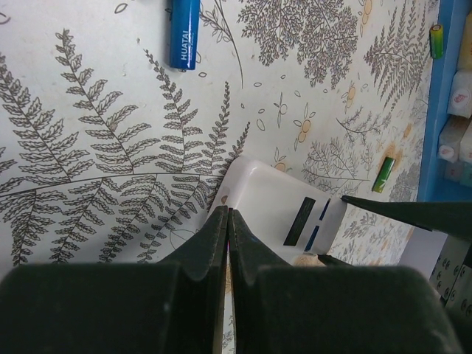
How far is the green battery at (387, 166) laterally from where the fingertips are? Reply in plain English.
About 18.4 centimeters to the right.

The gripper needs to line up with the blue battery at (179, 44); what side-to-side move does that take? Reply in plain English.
My estimate is 1.8 centimeters to the left.

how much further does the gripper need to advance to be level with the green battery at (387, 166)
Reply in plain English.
Close to 14.6 centimeters.

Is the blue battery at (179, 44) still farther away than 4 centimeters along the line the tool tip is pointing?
no

